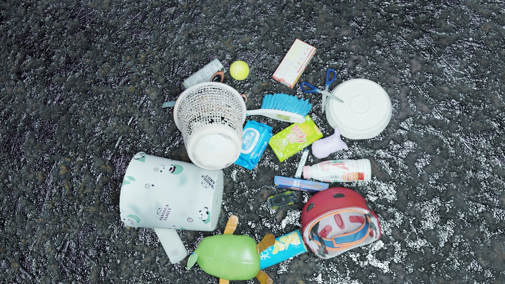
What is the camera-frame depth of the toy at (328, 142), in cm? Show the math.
Opposite edges: (312, 153), (341, 139)
Real size across the view ≈ 10.0 cm
Size in the image = √((341 - 312)² + (153 - 139)²) = 32 px
Focal length ≈ 360 px
Depth = focal length · real size / size in the image = 360 · 10.0 / 32 = 112.5 cm
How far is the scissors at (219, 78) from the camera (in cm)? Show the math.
Opposite edges: (182, 82), (248, 98)
Real size across the view ≈ 22.6 cm
Size in the image = √((248 - 182)² + (98 - 82)²) = 68 px
Depth = focal length · real size / size in the image = 360 · 22.6 / 68 = 119.6 cm
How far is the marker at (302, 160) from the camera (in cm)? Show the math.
Opposite edges: (308, 145), (297, 178)
Real size across the view ≈ 11.0 cm
Size in the image = √((308 - 297)² + (178 - 145)²) = 35 px
Depth = focal length · real size / size in the image = 360 · 11.0 / 35 = 113.1 cm
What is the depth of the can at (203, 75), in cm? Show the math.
Opposite edges: (186, 89), (221, 63)
Real size across the view ≈ 14.8 cm
Size in the image = √((221 - 186)² + (89 - 63)²) = 44 px
Depth = focal length · real size / size in the image = 360 · 14.8 / 44 = 121.1 cm
